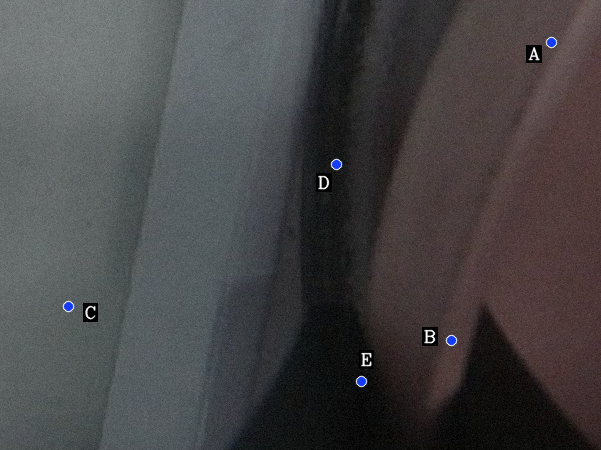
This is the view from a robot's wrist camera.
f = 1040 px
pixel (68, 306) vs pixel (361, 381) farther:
pixel (68, 306)
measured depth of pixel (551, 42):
8cm
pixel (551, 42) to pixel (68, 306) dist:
12cm
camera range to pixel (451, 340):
10cm
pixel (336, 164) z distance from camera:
15cm
